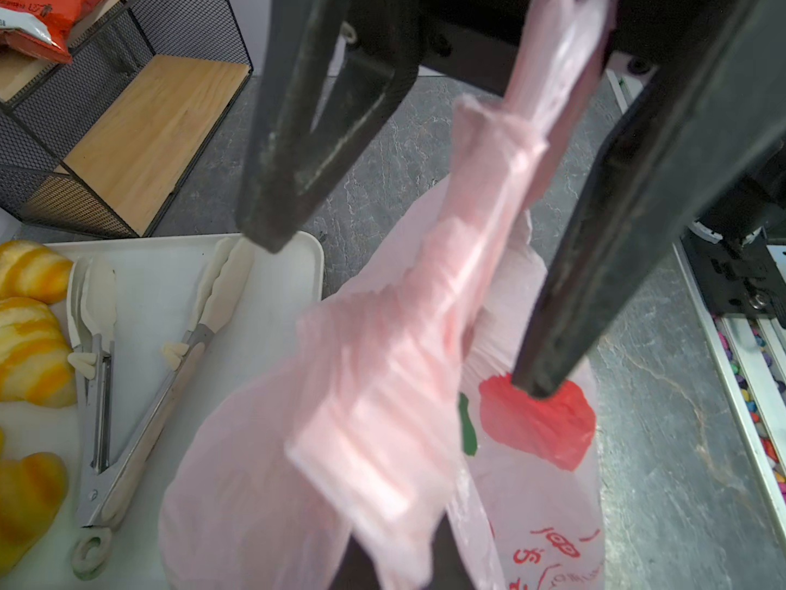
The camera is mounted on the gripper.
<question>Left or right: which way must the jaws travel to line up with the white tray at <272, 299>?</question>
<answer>Left.</answer>
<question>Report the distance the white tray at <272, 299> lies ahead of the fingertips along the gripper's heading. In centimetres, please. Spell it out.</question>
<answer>Twenty-four centimetres.</answer>
